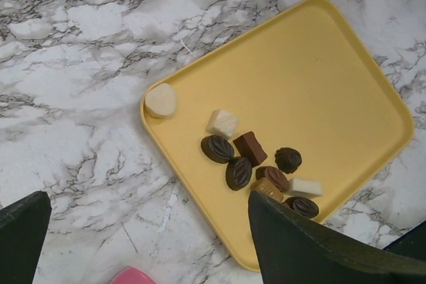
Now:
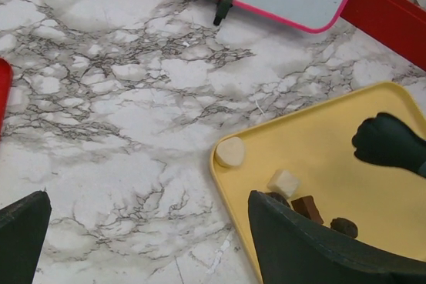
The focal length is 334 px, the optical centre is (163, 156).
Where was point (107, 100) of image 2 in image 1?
[11, 67]
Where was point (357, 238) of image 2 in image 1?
[301, 166]
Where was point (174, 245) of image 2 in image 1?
[118, 212]
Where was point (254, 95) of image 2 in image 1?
[178, 33]
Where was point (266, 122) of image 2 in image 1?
[195, 61]
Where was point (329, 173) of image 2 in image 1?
[267, 104]
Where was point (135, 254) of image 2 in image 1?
[78, 230]
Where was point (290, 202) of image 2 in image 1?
[232, 141]
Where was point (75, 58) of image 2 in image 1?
out of view
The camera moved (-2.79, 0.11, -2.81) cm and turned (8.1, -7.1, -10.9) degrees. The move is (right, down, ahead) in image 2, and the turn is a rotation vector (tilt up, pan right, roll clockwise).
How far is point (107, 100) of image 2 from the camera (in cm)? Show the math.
In image 1: (11, 67)
Lens distortion: small
Without the rotation = (11, 67) rotated by (-8.1, 7.1, 10.9) degrees = (76, 97)
Parallax in x = 76 - 107 = -31 px
Pixels from centre = 76 - 163 = -87 px
Depth = (focal length · move right - pixels from centre · move ahead) / parallax = (334 · (-2.79) - (-87) · (-2.81)) / (-31) = (-931.86 - 244.47) / (-31) = -1176.33 / (-31) = 37.9 cm
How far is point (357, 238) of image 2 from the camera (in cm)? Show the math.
In image 1: (301, 166)
Lens distortion: small
Without the rotation = (301, 166) rotated by (-8.1, 7.1, 10.9) degrees = (346, 248)
Parallax in x = 346 - 357 = -11 px
Pixels from centre = 346 - 163 = 183 px
Depth = (focal length · move right - pixels from centre · move ahead) / parallax = (334 · (-2.79) - 183 · (-2.81)) / (-11) = (-931.86 - (-514.23)) / (-11) = -417.63 / (-11) = 38.0 cm
